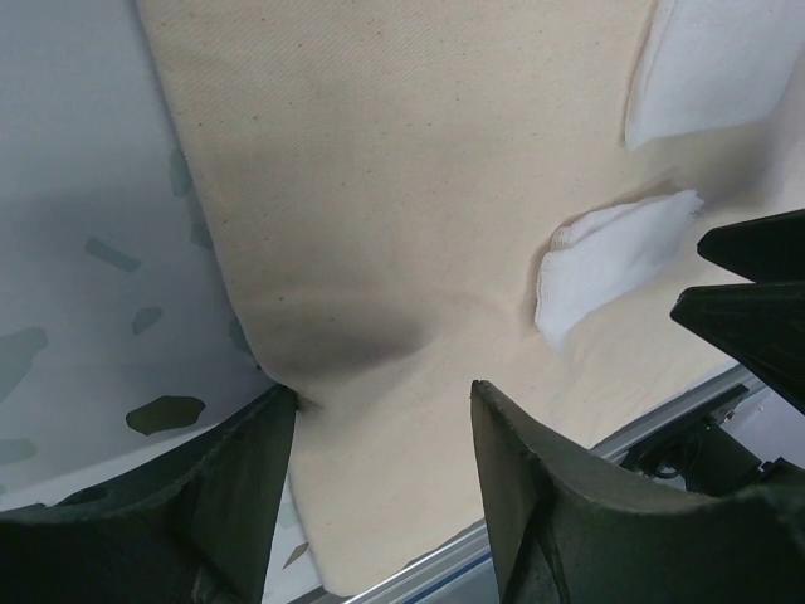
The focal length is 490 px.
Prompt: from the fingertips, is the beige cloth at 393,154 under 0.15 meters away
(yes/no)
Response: Yes.

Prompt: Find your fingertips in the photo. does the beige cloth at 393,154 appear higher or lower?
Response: Higher.

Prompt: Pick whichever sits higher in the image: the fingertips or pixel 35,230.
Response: Pixel 35,230.

